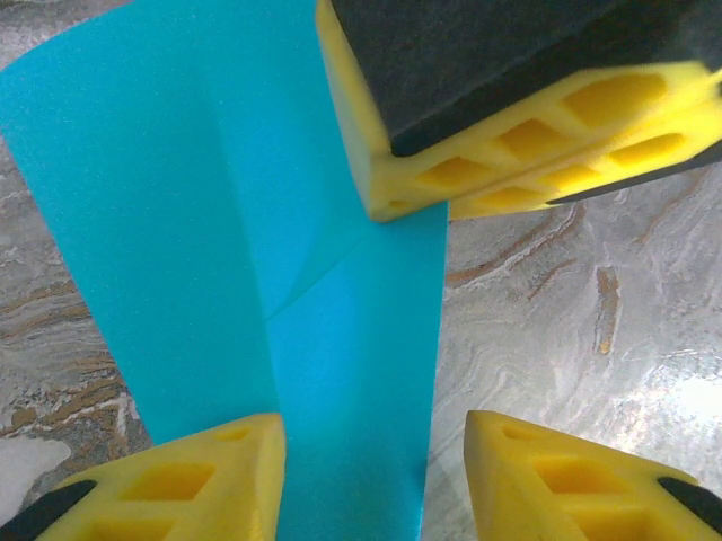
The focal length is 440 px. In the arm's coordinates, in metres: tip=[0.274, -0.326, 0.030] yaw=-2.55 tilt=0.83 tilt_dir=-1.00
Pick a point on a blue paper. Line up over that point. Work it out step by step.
Blue paper: pixel (172, 132)
Spot straight below the gripper: (372, 438)
Gap right in the picture ≈ -0.054 m
Gap up in the picture ≈ 0.076 m
Picture right, in the arm's axes = (cos(yaw), sin(yaw)) = (cos(-2.55), sin(-2.55)) = (-0.830, -0.558)
Picture up, in the arm's axes = (-sin(yaw), cos(yaw)) = (0.558, -0.830)
Move = gap right × picture right + gap up × picture up = -0.054 × (-0.830, -0.558) + 0.076 × (0.558, -0.830) = (0.087, -0.033) m
Target = tip + move = (0.274, -0.326) + (0.087, -0.033) = (0.361, -0.359) m
Distance to move = √(0.087² + (-0.033)²) = 0.093 m
Lined up already (within 0.02 m)? 0.093 ≥ 0.02, so no
